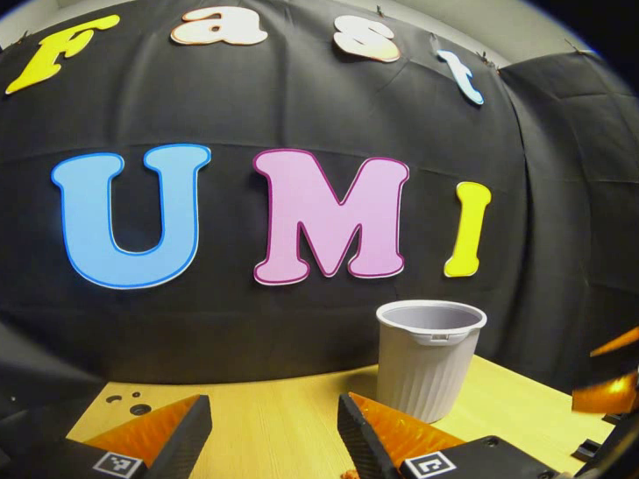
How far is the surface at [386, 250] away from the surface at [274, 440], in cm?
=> 48.1
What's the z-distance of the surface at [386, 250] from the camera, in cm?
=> 58.7
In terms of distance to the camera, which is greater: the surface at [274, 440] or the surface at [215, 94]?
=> surface at [215, 94]
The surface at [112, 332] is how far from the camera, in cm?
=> 41.5
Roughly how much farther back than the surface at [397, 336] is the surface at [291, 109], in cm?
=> 8.0
